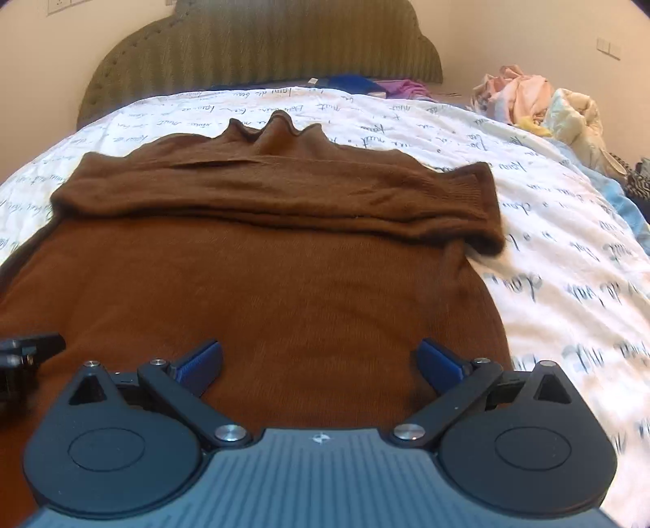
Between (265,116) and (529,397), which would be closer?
(529,397)

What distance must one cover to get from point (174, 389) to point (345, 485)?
0.174 feet

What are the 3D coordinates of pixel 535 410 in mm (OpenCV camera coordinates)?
(52, 33, 54)

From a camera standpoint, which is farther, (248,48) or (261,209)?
(248,48)

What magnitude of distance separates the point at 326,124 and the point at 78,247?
0.364 meters

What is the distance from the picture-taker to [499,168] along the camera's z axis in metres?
0.347

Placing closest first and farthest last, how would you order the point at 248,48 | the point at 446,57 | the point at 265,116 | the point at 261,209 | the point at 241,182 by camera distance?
1. the point at 261,209
2. the point at 241,182
3. the point at 265,116
4. the point at 248,48
5. the point at 446,57

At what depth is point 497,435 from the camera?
0.163 ft

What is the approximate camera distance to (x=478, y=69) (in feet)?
5.179

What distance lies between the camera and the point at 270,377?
0.425 ft

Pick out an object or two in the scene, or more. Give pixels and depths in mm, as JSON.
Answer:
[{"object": "olive-green upholstered headboard", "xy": [260, 49], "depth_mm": 970}, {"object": "ribbed cuff", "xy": [479, 183], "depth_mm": 247}]

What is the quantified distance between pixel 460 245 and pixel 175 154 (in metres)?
0.317

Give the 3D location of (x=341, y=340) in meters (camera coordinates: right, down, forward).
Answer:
(0.010, 0.033, 0.147)

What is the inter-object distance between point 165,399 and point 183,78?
3.877 ft

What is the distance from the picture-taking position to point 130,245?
19.4 cm

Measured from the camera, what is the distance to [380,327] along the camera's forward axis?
0.154 m

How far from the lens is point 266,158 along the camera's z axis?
28.2 centimetres

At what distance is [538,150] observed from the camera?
15.38 inches
